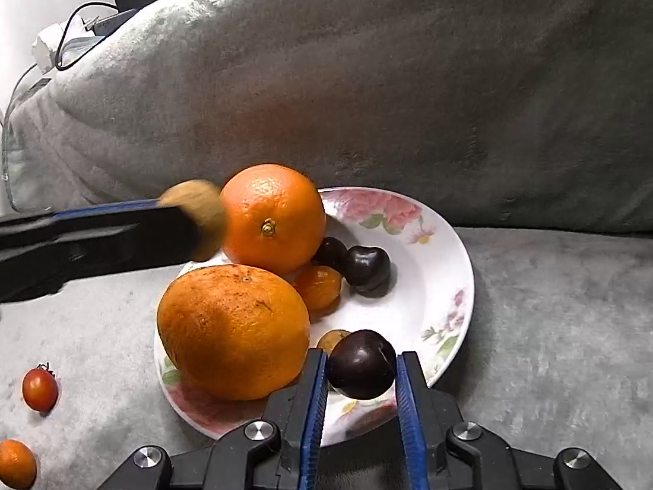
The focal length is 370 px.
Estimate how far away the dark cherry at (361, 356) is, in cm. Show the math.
Physical size ≈ 2.3 cm
Edges: (360, 400), (363, 330)
Size in pixels = sqrt((363 - 360)^2 + (400 - 330)^2) = 70 px
Depth = focal length * physical size / size in pixels = 370 * 2.3 / 70 = 12.2 cm
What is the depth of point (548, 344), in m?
0.17
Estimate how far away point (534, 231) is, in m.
0.23
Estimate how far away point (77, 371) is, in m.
0.21
